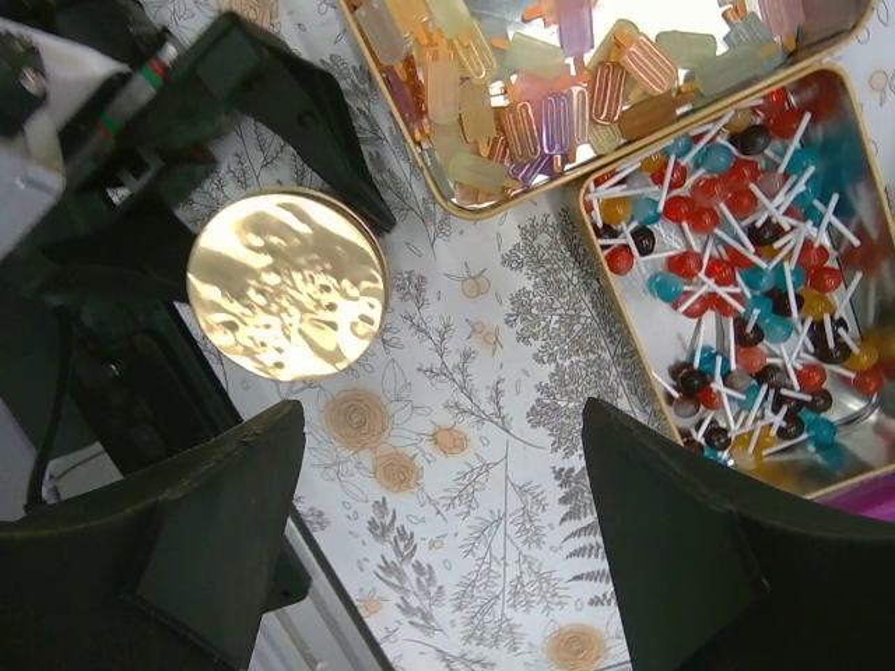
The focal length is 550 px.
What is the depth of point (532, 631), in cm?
36.5
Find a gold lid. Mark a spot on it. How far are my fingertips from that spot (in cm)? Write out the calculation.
Where the fingertips would meet: at (443, 412), depth ≈ 14.9 cm
Gold lid: at (287, 292), depth ≈ 22.6 cm
Forward = object depth − fingertip depth = 22.6 − 14.9 = 7.7 cm
Right of the fingertips ≈ -6.5 cm
Down from the fingertips ≈ -3.9 cm
Total distance = √(forward² + right² + down²) = √(7.7² + (-6.5)² + (-3.9)²) = 10.8 cm
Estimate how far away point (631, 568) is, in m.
0.11
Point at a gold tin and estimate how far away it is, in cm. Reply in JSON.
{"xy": [836, 21], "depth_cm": 22.3}
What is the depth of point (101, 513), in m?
0.07
